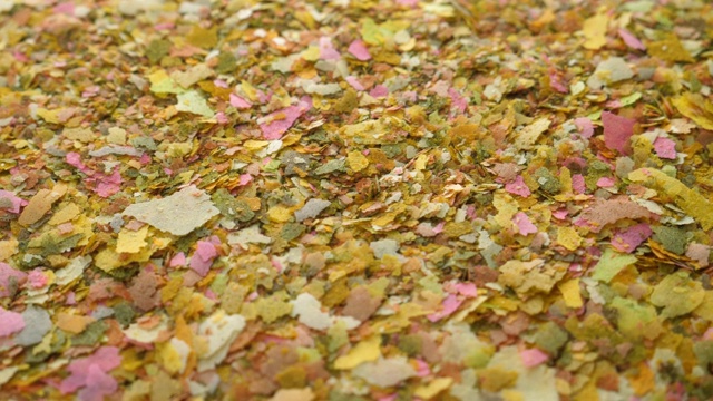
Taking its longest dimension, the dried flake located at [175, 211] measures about 11mm.
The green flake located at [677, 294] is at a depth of 113mm.
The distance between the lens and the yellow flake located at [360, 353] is 108mm.
